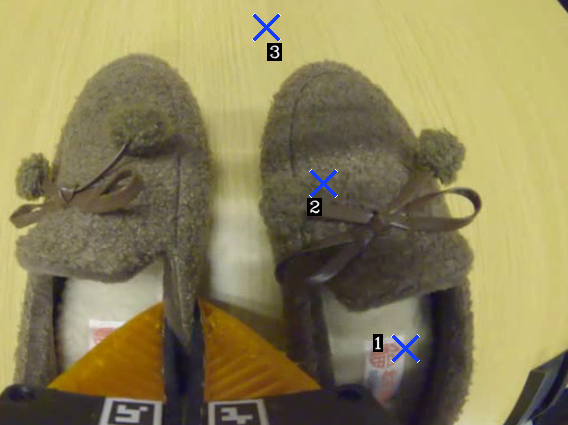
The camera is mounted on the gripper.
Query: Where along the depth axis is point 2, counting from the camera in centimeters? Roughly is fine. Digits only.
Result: 13
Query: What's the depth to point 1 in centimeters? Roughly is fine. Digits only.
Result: 14
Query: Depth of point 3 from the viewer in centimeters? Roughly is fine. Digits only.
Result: 23
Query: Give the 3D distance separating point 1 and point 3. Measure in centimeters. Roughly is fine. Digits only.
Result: 24
